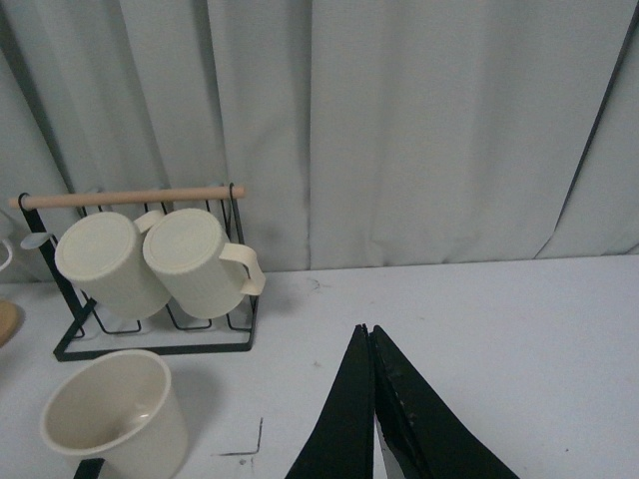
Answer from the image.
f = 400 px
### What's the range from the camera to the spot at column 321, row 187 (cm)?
Close to 48.1 centimetres.

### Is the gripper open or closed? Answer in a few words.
It looks closed.

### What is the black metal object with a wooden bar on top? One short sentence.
It is a rack holding mugs.

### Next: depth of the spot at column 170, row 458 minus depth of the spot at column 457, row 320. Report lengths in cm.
Depth difference is -16.6 centimetres.

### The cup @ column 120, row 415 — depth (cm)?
The cup @ column 120, row 415 sits about 37.0 centimetres away.

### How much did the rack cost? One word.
Unknown

